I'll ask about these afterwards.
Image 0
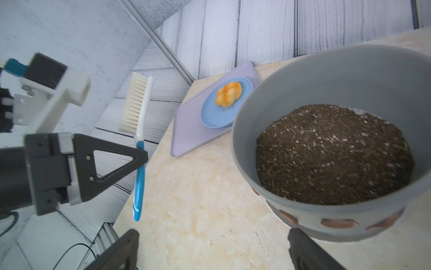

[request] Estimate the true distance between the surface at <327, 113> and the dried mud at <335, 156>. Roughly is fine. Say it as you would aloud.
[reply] seven centimetres
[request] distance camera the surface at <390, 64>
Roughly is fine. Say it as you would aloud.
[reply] sixteen centimetres
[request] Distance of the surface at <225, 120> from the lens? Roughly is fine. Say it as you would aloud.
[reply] forty-eight centimetres
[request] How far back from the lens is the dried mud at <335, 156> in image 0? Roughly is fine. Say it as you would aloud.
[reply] twenty centimetres
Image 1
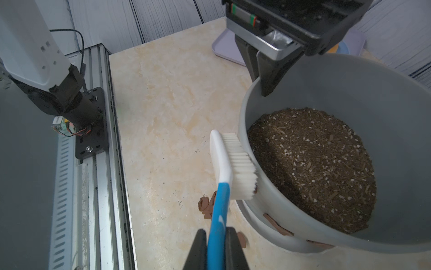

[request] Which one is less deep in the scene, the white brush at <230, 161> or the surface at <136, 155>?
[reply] the white brush at <230, 161>
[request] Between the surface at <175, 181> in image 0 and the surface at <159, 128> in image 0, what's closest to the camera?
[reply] the surface at <175, 181> in image 0
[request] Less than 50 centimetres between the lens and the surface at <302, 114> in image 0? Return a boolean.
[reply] true
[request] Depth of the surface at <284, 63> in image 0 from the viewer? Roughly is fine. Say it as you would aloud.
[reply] forty-eight centimetres
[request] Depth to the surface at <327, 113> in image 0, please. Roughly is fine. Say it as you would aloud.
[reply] twenty-four centimetres
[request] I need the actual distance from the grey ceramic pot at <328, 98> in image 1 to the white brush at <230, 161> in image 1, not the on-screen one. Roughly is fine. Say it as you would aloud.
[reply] nineteen centimetres
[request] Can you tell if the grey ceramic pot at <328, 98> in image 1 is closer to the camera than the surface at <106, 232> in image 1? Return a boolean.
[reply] true
